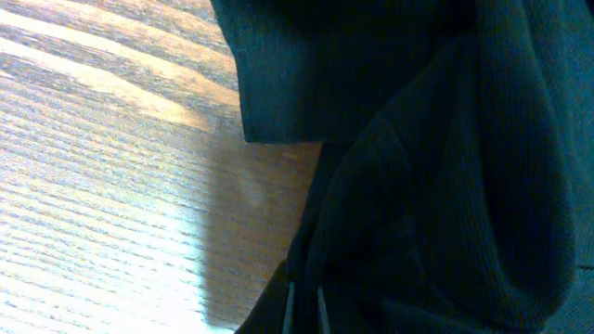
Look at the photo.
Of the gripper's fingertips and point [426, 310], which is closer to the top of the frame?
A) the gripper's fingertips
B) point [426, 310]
A)
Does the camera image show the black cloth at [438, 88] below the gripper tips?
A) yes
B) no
B)
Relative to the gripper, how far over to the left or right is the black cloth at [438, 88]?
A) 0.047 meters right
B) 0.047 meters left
A)
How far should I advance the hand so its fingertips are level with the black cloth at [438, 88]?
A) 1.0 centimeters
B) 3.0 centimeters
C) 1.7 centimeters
B)
